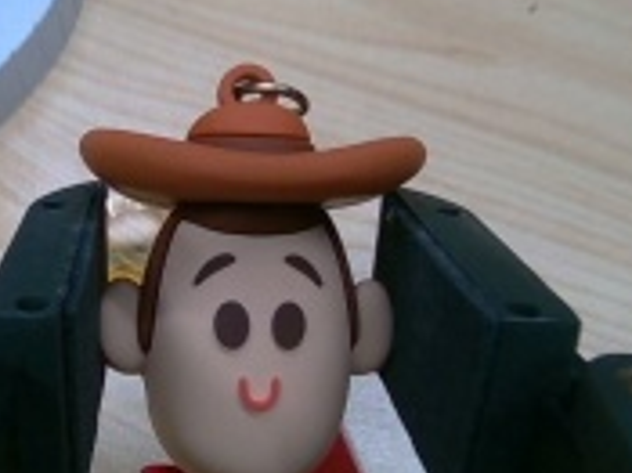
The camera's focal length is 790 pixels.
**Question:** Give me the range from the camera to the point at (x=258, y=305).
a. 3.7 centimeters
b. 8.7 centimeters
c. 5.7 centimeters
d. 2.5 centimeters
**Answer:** b. 8.7 centimeters

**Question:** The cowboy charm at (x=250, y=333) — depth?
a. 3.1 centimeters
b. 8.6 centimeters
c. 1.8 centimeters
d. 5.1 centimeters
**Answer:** b. 8.6 centimeters

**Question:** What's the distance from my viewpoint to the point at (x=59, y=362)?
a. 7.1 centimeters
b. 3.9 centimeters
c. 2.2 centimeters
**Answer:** a. 7.1 centimeters

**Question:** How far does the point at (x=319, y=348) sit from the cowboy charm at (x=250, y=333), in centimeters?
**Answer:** 0.8 centimeters

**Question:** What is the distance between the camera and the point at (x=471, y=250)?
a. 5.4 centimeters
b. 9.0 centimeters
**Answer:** b. 9.0 centimeters

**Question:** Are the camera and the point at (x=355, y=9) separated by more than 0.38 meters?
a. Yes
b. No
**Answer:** b. No

